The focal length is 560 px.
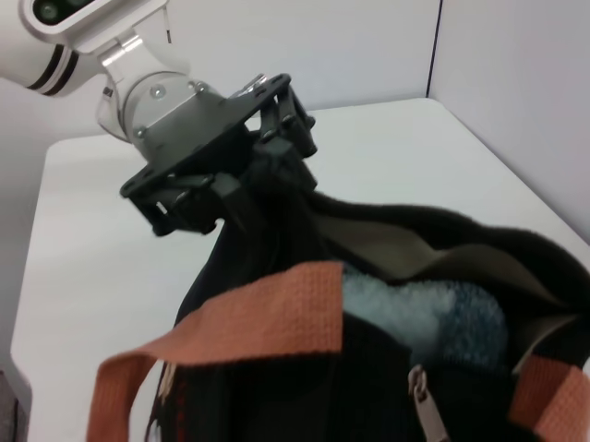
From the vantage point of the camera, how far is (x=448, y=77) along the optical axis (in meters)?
0.840

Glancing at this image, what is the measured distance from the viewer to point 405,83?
88.8 cm

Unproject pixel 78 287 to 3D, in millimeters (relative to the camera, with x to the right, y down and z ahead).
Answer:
(-217, 67, 567)

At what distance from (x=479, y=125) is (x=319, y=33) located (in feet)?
0.864

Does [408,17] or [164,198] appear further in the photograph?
[408,17]

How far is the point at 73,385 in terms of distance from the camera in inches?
18.65

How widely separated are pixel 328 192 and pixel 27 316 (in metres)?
0.356

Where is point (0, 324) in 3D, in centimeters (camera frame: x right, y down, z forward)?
(-51.6, 18.1, 99.5)

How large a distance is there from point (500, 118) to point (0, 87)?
0.656m

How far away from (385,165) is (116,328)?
15.67 inches

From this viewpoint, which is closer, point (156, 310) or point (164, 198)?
point (164, 198)

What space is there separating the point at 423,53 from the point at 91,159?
512 mm

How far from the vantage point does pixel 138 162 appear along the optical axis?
75.4 cm

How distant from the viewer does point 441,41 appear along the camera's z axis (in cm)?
83.7

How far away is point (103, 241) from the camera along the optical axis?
2.050ft

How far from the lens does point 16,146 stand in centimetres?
79.2

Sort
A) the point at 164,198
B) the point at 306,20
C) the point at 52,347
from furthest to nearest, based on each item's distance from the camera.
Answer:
the point at 306,20, the point at 52,347, the point at 164,198

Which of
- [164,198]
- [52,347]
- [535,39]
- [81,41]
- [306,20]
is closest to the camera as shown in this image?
[164,198]

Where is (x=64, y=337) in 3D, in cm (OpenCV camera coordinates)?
(-21.0, 10.6, 51.5)

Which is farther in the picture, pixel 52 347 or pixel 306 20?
pixel 306 20

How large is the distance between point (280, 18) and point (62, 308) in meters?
0.481

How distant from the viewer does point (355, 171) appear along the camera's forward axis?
731 millimetres

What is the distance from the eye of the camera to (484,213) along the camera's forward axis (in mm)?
653
